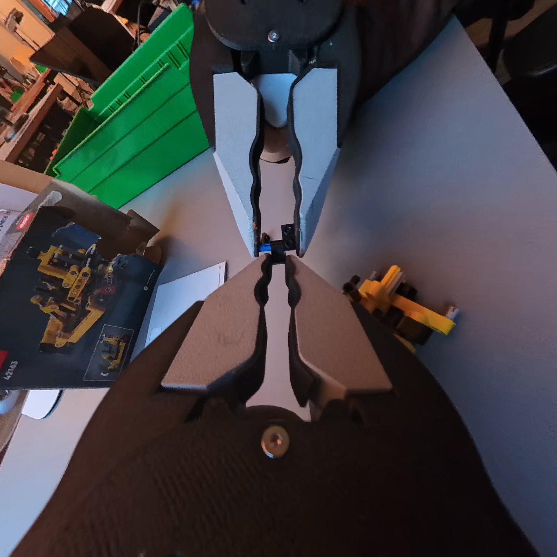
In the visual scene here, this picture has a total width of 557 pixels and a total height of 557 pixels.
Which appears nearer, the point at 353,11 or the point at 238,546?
the point at 238,546

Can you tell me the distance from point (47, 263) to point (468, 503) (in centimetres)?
28.4

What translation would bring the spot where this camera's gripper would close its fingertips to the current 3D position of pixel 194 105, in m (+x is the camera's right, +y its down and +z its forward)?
(-0.108, -0.208, 0.148)

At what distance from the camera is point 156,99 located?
0.287 meters

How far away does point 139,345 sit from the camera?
259mm

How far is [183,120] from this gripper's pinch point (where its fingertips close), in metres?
0.286

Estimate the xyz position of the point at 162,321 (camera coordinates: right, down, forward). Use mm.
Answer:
(-127, 46, 254)

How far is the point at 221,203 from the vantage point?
289 millimetres

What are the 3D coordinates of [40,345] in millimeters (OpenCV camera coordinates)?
(-196, 55, 193)

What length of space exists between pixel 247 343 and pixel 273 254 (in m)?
0.077

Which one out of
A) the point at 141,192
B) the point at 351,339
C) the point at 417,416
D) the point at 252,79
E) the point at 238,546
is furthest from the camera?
the point at 141,192

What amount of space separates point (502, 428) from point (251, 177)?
0.178 meters

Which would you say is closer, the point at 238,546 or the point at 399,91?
the point at 238,546

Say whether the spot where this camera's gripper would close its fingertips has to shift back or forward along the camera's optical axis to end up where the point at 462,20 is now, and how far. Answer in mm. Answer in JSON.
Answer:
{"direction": "forward", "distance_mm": 106}

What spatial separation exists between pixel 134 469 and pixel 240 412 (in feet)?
0.432

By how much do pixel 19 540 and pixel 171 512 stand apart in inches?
14.80

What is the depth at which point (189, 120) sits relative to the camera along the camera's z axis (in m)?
0.316

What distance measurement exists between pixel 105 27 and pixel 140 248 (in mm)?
2781

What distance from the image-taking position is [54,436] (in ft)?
0.882

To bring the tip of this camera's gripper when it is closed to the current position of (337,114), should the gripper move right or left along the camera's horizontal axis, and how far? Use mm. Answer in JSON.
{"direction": "right", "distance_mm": 32}

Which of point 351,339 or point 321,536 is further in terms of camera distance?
point 351,339

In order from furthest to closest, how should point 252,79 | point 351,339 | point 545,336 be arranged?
point 252,79 > point 545,336 > point 351,339

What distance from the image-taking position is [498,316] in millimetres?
127

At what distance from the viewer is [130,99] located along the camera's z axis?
0.281 meters

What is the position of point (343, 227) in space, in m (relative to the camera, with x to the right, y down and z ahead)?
(0.054, -0.042, 0.194)

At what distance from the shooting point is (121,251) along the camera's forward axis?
272 mm

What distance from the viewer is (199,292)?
244mm
